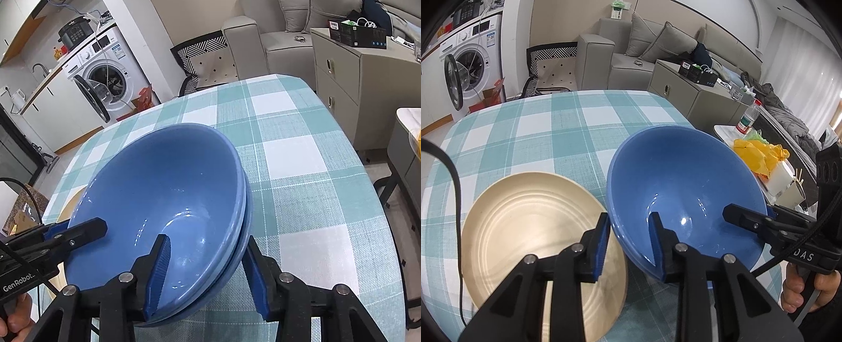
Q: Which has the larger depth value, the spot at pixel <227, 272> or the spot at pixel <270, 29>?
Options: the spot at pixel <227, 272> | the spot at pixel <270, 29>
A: the spot at pixel <270, 29>
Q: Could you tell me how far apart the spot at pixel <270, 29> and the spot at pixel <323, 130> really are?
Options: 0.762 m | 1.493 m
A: 1.493 m
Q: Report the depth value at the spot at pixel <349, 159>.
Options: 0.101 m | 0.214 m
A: 0.214 m
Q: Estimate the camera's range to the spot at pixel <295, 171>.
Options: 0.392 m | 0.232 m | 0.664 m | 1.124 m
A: 0.232 m
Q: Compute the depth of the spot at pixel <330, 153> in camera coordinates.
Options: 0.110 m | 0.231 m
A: 0.231 m
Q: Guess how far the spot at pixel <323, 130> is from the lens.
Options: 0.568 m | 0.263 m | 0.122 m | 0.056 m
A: 0.263 m
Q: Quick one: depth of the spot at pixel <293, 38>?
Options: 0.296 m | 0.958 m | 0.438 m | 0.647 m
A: 0.958 m
